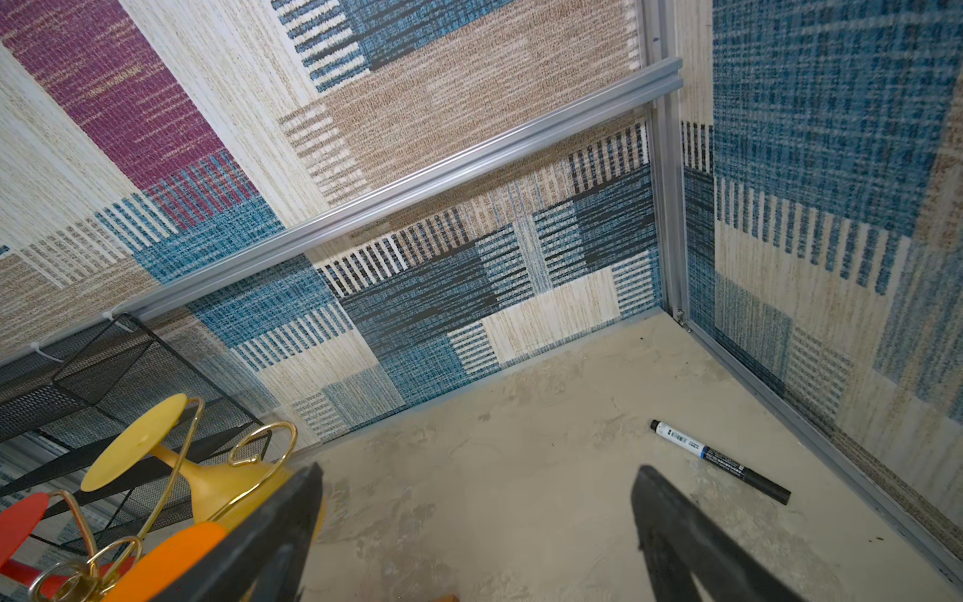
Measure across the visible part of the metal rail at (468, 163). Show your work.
Real size ≈ 77.8 cm
Edges: (131, 313), (679, 70)
Size in the image = sqrt((679 - 131)^2 + (313 - 70)^2) = 599 px
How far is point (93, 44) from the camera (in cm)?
37.0
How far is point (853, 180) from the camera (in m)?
0.291
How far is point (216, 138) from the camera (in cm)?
43.3
